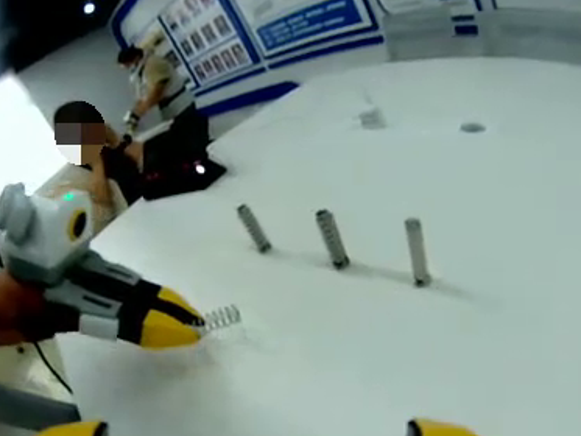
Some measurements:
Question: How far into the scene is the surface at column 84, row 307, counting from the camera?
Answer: 7.9 inches.

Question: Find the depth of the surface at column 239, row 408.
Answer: 8.0 inches.

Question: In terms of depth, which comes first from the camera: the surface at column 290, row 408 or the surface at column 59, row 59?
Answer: The surface at column 290, row 408.

